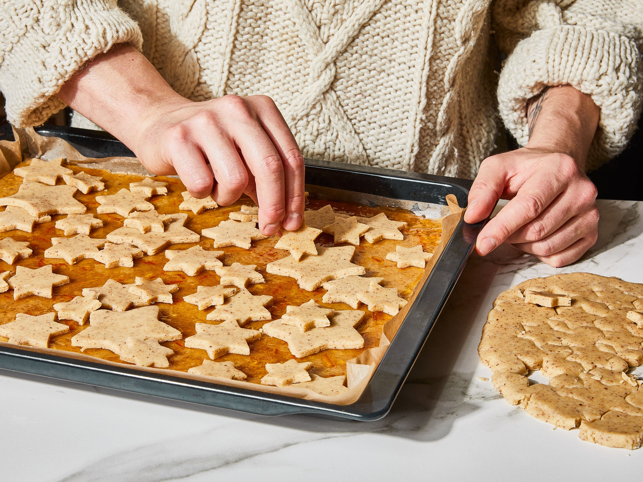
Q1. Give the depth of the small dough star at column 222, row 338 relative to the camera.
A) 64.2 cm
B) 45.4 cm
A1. A) 64.2 cm

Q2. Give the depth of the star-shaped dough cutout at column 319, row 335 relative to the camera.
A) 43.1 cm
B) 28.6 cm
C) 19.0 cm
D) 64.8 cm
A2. D) 64.8 cm

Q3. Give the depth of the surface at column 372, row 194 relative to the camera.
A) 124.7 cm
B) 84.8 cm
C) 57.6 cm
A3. B) 84.8 cm

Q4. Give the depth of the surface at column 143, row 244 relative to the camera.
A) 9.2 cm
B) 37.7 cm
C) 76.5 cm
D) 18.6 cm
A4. C) 76.5 cm

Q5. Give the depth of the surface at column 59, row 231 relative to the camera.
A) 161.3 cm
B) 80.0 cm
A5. B) 80.0 cm

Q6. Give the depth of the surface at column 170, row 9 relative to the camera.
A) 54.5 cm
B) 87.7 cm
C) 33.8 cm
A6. B) 87.7 cm

